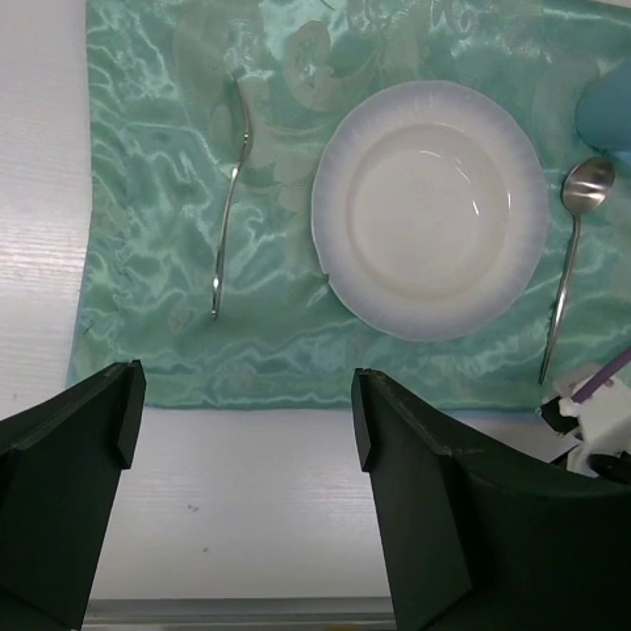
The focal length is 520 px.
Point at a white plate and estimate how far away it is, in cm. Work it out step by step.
Position in the image: (430, 207)
Edge pixels: (429, 82), (429, 339)
Size in pixels = 339 − 82 = 257 px
Physical size ≈ 20.6 cm
Distance from the camera = focal length × physical size / size in pixels = 520 × 20.6 / 257 = 41.7 cm
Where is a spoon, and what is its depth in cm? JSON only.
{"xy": [588, 184], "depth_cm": 46.1}
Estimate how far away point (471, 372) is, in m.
0.467
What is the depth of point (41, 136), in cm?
39.5
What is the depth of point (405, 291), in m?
0.438
